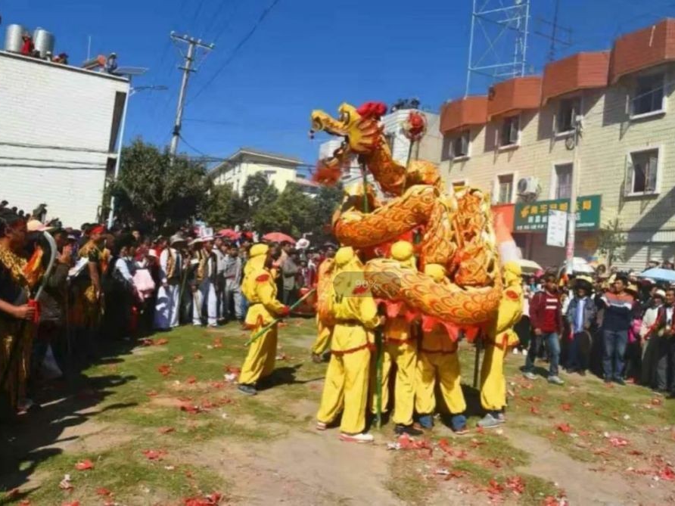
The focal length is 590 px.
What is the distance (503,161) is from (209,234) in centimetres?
1361

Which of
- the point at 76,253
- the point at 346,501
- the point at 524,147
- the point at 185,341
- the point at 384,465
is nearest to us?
the point at 346,501

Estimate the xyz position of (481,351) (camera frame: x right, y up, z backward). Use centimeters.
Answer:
(195, -133, -800)

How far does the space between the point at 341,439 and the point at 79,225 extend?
15543 mm

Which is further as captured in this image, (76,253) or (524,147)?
(524,147)

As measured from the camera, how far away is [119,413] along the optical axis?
18.4ft

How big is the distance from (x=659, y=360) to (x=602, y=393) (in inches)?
49.6

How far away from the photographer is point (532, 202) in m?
20.7

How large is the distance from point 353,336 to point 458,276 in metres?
1.28

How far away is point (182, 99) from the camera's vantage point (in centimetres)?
2430

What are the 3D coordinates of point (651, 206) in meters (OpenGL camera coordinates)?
(9.18, 1.37, -17.19)

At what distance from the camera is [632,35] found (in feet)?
57.6

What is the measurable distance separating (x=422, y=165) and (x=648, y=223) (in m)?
13.2

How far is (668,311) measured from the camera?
29.5 ft

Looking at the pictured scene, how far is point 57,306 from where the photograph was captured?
5.95 metres

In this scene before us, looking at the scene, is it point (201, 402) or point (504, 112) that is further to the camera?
point (504, 112)

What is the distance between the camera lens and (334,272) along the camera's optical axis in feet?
20.5

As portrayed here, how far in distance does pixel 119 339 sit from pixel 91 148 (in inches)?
446

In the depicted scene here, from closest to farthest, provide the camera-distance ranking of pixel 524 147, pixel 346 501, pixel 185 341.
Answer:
pixel 346 501, pixel 185 341, pixel 524 147

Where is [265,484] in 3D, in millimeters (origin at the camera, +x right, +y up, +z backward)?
(-525, -1683, -4306)

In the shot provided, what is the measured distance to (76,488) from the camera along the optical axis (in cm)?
396

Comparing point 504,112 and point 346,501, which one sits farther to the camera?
point 504,112

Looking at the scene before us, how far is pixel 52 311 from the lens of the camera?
5.72m
